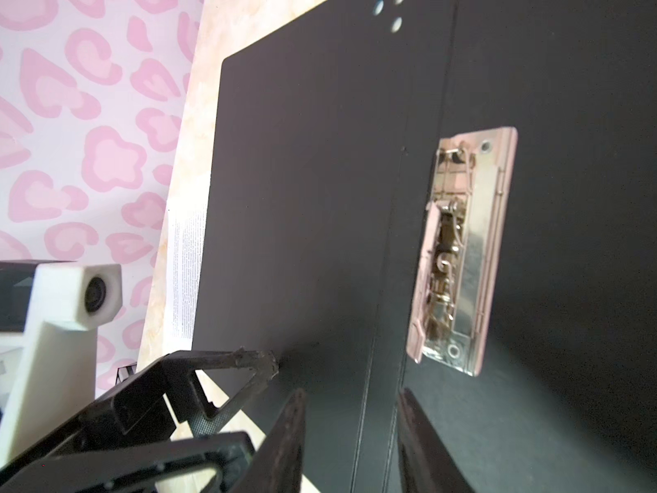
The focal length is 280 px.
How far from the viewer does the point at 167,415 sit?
200 millimetres

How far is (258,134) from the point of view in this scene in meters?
0.253

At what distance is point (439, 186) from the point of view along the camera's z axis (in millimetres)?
131

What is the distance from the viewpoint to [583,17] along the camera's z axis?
0.096 meters

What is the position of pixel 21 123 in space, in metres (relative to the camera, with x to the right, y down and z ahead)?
(-0.385, -0.146, 0.380)

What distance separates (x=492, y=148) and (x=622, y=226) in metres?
0.052

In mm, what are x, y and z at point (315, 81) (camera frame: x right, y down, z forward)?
(-9, -112, 203)

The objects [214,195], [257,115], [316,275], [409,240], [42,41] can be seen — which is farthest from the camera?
[42,41]

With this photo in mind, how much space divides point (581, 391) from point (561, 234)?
0.052m

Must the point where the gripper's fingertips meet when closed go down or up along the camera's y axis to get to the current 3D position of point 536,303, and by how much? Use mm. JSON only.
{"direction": "up", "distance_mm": 30}

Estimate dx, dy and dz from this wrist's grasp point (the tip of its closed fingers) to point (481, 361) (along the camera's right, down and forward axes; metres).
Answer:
(0.058, -0.005, 0.018)

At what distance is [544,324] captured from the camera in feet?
0.321

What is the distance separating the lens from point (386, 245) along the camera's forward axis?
15.1 centimetres

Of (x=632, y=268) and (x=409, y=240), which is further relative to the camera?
(x=409, y=240)

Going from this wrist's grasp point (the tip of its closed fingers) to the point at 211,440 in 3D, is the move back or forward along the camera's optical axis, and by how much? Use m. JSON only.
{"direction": "forward", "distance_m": 0.022}

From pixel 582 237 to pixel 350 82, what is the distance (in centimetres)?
15.0

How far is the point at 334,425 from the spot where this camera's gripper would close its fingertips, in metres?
0.090

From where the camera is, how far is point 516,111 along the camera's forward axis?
10.9 cm

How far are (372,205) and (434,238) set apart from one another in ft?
0.143

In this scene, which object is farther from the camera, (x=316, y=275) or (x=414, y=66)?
(x=316, y=275)

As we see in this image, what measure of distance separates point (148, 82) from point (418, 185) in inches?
19.02

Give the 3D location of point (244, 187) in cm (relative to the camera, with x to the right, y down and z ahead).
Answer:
(-7.7, -5.2, 26.4)

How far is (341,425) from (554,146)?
17.0 centimetres

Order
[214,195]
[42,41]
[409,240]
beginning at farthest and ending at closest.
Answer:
[42,41] > [214,195] > [409,240]

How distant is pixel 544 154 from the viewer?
0.101 meters

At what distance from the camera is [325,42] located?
199 millimetres
